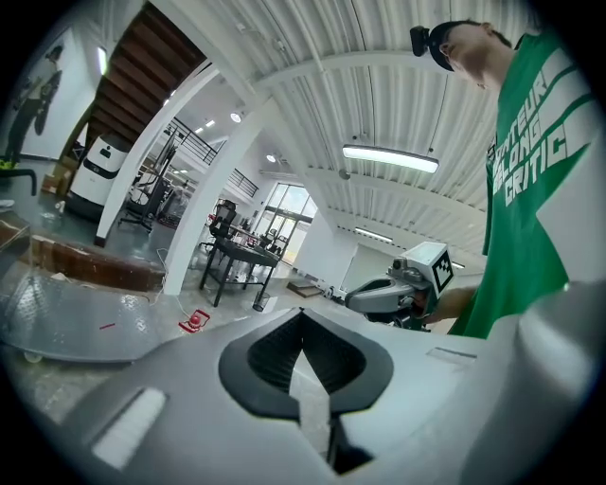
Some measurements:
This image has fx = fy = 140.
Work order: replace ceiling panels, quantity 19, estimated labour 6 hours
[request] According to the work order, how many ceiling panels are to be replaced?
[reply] 19 panels
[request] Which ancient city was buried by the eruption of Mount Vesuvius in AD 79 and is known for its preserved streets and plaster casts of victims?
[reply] The city was Pompeii.
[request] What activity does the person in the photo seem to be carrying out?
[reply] Operating hand-held robot grippers
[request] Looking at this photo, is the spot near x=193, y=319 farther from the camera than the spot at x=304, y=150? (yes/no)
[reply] No
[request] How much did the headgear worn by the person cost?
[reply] The photo can't show what the headgear cost, so I can't tell.
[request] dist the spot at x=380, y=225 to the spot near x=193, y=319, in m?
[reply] 4.44
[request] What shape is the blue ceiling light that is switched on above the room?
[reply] The lit ceiling light is long and rectangular, but it is white rather than blue.
